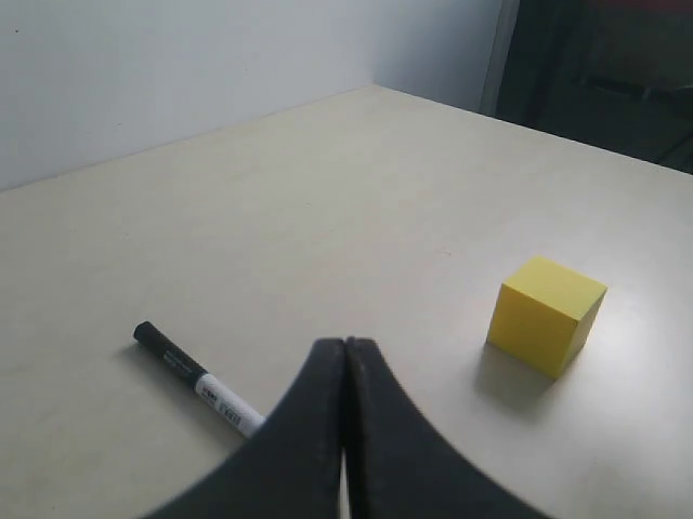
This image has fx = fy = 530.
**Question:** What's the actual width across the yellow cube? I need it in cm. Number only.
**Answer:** 7.2

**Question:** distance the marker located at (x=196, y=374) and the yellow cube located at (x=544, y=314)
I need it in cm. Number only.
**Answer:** 24.9

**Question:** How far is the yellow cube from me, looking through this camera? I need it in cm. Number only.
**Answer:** 38.5

